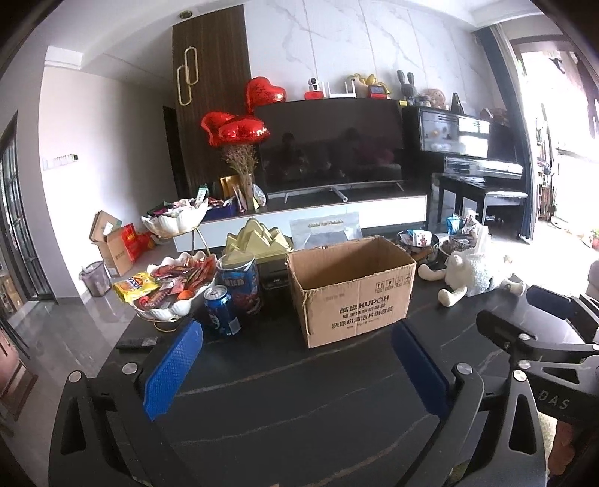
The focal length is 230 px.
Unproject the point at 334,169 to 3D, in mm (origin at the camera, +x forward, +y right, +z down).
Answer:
(1701, 295, -667)

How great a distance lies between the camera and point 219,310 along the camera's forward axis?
1.483 ft

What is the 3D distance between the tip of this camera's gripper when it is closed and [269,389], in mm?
315

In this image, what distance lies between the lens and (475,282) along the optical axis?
1.484ft

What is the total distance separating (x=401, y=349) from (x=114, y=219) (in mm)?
2597

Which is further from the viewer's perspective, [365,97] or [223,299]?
[365,97]

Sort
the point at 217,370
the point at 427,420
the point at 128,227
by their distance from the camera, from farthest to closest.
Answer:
the point at 128,227 → the point at 217,370 → the point at 427,420

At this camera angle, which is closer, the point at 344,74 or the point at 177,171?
the point at 344,74

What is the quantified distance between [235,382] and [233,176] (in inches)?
62.73

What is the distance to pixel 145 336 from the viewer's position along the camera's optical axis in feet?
1.636

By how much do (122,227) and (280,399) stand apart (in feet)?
7.977

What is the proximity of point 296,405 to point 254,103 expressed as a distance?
1.787 meters

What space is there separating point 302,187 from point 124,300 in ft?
5.040

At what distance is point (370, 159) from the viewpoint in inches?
65.82

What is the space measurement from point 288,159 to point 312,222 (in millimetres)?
1189

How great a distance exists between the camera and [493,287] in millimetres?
459

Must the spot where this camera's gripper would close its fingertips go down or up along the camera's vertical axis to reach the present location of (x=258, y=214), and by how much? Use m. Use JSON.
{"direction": "up", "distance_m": 0.306}

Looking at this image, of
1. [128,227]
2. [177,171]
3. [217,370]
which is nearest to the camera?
[217,370]

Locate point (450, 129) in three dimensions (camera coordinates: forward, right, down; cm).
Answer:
(140.1, 129.2, -104.9)

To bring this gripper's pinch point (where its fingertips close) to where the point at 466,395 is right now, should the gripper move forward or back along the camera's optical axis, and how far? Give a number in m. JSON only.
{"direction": "back", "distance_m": 0.080}

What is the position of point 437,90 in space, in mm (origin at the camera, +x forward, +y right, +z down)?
(1400, 1283, -1494)

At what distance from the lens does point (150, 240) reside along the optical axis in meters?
2.381

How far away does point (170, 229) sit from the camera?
514 mm

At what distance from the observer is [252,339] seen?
0.481 metres

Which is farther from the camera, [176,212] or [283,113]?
[283,113]

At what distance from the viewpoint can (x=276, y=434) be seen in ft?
0.918

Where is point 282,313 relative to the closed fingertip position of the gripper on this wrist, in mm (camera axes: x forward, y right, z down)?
(422, -36, 109)
